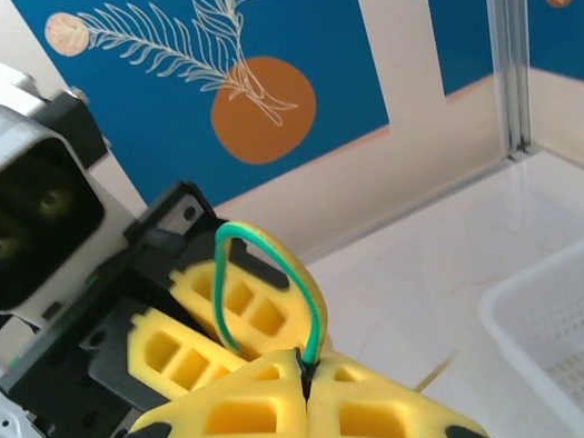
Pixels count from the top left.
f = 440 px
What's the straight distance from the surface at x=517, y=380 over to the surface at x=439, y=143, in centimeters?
45.0 centimeters

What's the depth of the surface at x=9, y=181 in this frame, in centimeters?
10.9 centimeters

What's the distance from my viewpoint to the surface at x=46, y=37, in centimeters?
53.7 centimeters

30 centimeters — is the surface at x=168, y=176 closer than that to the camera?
no

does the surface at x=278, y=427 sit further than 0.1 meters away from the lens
no

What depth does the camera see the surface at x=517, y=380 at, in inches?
17.7 inches

